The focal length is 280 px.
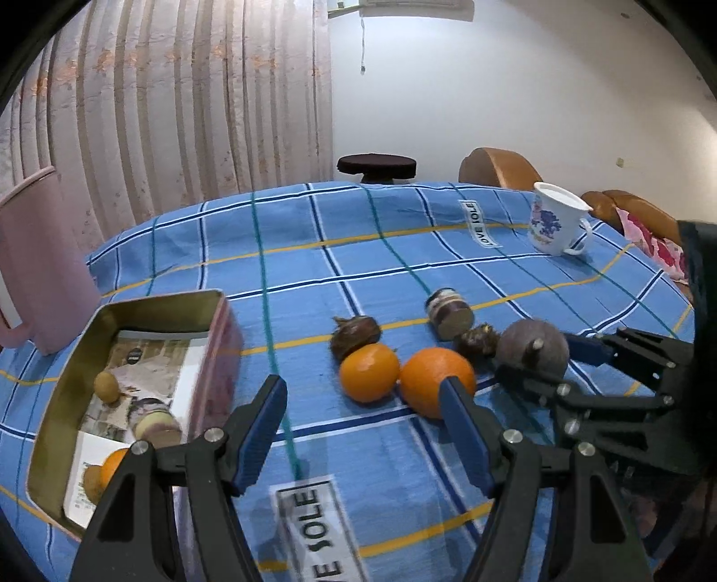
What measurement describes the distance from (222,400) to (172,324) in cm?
10.6

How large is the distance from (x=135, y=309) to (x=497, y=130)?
280.0 cm

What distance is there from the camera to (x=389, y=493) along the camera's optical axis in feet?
0.413

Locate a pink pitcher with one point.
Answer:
(36, 264)

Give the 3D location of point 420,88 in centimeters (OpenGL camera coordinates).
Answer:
(52.4, 194.8, -181.9)

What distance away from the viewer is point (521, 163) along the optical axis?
1.145 meters

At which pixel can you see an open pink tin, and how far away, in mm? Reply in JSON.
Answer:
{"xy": [216, 365], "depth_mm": 152}

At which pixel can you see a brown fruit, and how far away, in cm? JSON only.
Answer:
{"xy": [356, 334], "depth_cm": 18.2}

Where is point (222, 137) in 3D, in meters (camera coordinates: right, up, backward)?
(-0.666, 0.821, -1.008)

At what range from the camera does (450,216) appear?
14.71 inches

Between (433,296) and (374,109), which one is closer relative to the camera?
(433,296)

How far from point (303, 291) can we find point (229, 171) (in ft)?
4.040

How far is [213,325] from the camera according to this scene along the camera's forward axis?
0.529 feet

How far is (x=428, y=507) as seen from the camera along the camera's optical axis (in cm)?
11.7

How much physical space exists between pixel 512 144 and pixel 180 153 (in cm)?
262.0

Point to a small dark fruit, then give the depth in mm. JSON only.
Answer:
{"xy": [477, 341], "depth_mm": 182}

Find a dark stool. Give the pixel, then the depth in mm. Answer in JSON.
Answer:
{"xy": [377, 164], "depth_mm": 1843}

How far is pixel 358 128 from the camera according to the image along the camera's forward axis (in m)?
2.132

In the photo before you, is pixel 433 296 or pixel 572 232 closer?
pixel 433 296

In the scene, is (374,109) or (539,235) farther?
(374,109)

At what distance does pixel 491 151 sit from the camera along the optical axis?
1.216 metres

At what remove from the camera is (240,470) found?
6.4 cm
